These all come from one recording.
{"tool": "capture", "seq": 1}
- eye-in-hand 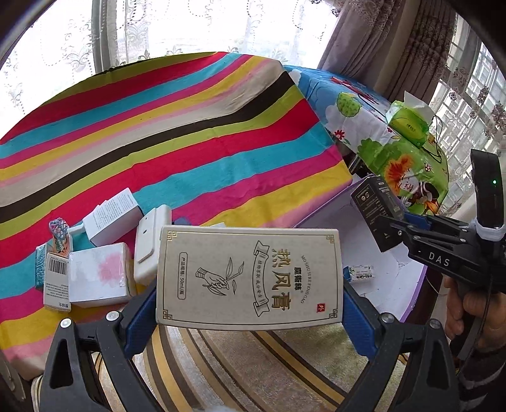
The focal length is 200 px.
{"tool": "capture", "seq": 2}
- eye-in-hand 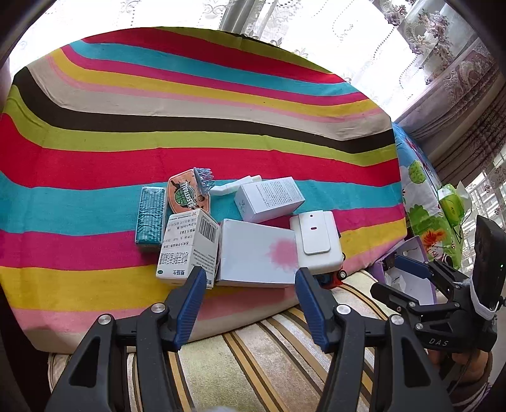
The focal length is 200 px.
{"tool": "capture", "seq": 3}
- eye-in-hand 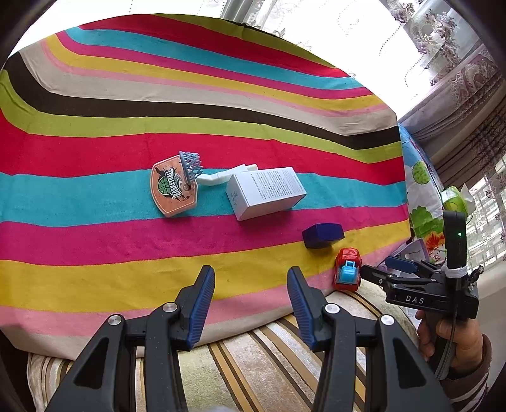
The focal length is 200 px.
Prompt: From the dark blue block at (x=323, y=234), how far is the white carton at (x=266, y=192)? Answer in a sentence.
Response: That's roughly 8.6 centimetres.

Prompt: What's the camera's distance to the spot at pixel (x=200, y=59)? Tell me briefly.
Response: About 34.1 centimetres.

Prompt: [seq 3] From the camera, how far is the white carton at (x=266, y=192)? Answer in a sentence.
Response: It's about 20.4 centimetres away.

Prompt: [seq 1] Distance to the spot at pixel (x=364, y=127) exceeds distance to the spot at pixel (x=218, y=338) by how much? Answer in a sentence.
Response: The gap is 30.7 centimetres.

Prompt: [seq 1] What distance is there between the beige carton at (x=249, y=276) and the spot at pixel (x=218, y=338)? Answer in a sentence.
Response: That's roughly 9.0 centimetres.

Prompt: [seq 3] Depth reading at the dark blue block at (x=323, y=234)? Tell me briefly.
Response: Approximately 22.1 centimetres.

